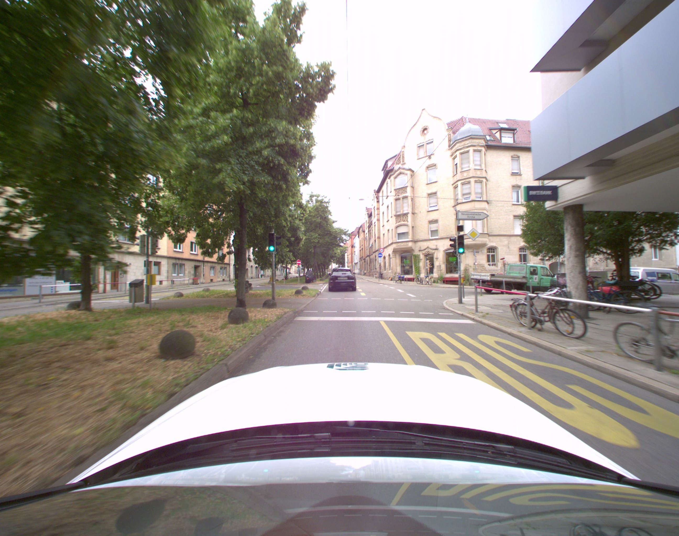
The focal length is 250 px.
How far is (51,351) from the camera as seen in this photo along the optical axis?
393 cm

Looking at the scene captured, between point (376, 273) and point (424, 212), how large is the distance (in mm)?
18240

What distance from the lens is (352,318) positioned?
25.4 ft

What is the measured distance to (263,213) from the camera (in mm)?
9611

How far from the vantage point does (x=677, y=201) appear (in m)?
7.42

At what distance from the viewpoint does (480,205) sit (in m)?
26.5

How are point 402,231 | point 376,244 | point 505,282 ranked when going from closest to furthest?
point 505,282
point 402,231
point 376,244

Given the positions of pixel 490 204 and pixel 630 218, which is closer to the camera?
pixel 630 218

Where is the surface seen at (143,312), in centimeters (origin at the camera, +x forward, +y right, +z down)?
(877, -693, 156)

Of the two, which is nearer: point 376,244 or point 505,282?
point 505,282

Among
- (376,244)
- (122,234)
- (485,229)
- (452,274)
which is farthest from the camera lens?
(376,244)

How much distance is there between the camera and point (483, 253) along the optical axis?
27.3m

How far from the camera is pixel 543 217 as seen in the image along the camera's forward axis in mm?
11453

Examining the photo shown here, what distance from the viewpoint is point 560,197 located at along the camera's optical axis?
7554 millimetres

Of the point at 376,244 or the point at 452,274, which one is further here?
the point at 376,244

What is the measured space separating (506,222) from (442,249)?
720cm

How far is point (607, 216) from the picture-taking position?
982 centimetres

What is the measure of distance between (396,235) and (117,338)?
30.4 m

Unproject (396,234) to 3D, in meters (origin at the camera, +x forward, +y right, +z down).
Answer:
(32.45, 6.64, -4.04)

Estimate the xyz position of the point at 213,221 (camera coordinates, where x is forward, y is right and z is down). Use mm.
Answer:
(15504, -7965, -2716)

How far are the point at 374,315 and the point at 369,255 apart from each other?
159ft

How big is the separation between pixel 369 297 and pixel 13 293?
65.0ft

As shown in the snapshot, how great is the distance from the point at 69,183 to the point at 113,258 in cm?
104
